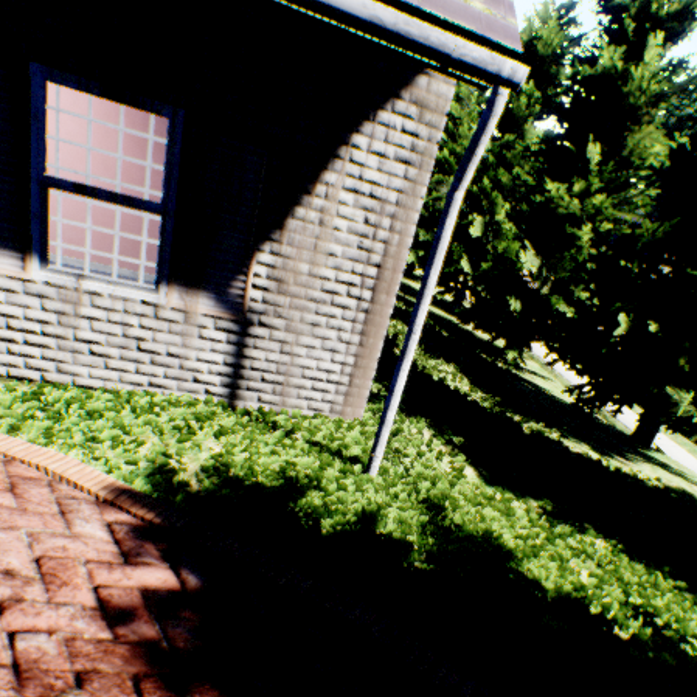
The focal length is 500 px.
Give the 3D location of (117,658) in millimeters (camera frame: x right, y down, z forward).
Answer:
(-1104, 1499, 2373)

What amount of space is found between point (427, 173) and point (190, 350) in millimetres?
2774

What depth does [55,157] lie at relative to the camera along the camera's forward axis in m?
7.90

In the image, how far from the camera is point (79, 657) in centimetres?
236

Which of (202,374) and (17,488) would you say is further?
(202,374)

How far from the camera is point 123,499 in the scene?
135 inches

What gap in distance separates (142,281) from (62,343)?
3.90 m

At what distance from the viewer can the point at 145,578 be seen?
2874 mm

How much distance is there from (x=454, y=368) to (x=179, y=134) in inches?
259

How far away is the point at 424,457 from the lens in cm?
528

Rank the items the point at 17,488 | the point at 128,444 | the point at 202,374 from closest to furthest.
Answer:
1. the point at 17,488
2. the point at 128,444
3. the point at 202,374

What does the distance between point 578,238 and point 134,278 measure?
10225mm

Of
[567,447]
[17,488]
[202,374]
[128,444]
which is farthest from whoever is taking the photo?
[567,447]

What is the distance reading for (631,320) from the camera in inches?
294

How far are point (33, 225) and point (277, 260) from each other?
1.91m

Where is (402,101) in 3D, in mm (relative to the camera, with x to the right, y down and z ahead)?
(486, -2072, 4449)

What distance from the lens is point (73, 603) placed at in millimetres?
2643

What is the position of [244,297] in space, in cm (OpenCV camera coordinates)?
(-95, -45, 484)

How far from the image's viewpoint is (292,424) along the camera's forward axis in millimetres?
5102

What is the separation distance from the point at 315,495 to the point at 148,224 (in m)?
6.00

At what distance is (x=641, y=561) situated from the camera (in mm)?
4617

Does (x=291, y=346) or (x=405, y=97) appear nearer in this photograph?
(x=405, y=97)

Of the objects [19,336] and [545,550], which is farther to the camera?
[19,336]
